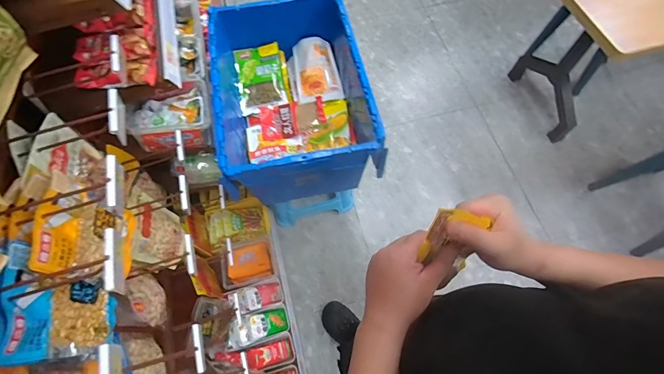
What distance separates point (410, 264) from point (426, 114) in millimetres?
1439

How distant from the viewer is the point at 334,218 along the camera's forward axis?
1489mm

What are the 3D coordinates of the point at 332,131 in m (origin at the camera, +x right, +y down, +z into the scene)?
(0.001, -0.174, 1.067)

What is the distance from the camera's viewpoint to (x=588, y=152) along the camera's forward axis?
1624 mm

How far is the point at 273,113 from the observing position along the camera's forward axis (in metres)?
1.101

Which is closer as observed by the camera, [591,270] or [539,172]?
[591,270]

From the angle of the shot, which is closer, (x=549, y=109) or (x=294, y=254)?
(x=294, y=254)

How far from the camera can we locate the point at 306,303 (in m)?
1.379

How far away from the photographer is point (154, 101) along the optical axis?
35.71 inches

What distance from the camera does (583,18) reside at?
112.8 centimetres

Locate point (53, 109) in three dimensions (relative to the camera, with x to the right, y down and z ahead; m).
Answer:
(-0.561, -0.156, 0.690)

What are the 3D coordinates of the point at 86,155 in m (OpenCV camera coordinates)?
(-0.475, -0.060, 0.664)

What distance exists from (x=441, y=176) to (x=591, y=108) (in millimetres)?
828

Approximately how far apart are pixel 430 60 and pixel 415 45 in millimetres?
120

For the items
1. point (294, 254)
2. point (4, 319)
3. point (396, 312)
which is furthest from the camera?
point (294, 254)

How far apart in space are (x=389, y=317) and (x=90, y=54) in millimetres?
753

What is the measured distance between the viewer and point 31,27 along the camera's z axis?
0.567 metres

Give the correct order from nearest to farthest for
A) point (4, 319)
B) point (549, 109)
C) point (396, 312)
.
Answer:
point (396, 312), point (4, 319), point (549, 109)

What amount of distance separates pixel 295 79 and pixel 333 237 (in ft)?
2.281

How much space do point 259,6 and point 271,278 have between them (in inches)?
35.17

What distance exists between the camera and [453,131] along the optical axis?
1685mm

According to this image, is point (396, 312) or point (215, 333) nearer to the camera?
point (396, 312)

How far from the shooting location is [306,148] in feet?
3.418
